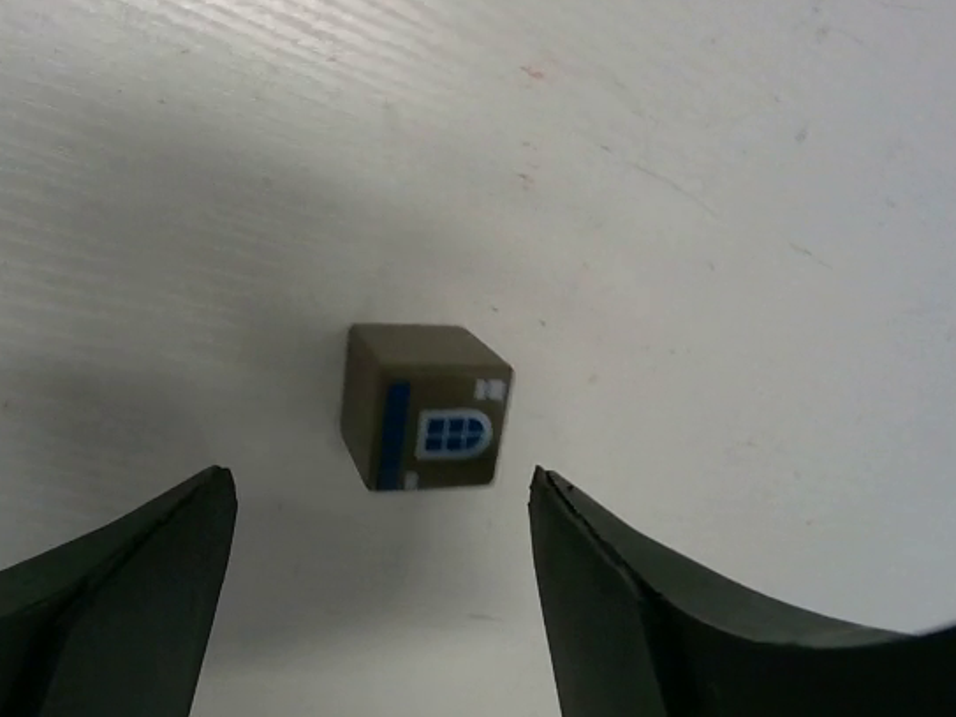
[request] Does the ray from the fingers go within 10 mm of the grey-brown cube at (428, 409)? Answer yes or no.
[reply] No
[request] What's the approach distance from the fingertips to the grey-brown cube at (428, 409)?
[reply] 0.007 m in the pointing direction.
